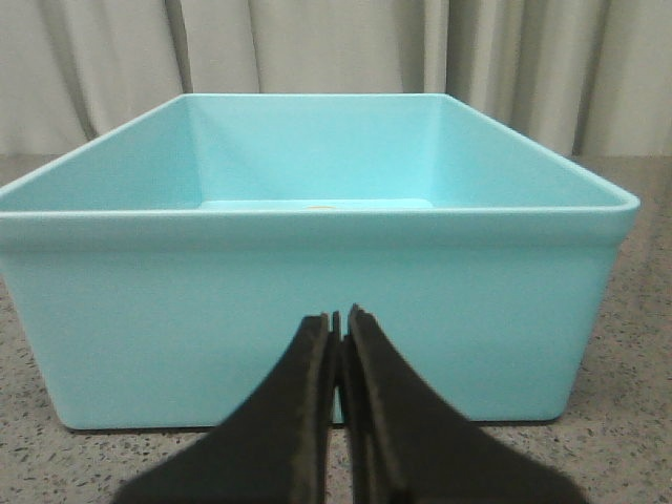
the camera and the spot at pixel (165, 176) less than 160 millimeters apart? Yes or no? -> No
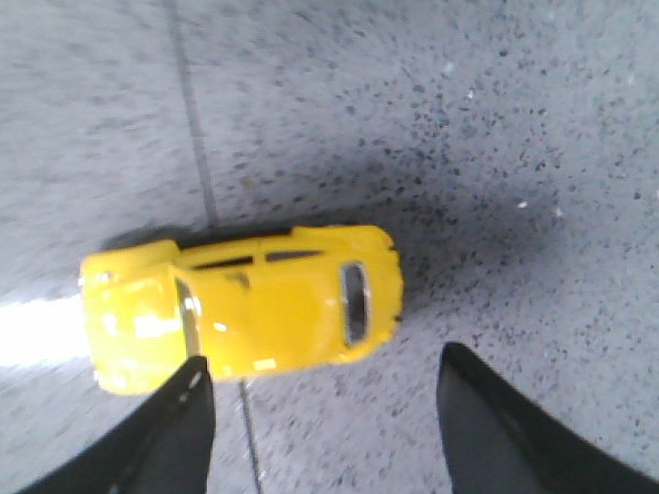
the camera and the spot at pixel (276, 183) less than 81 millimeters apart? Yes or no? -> No
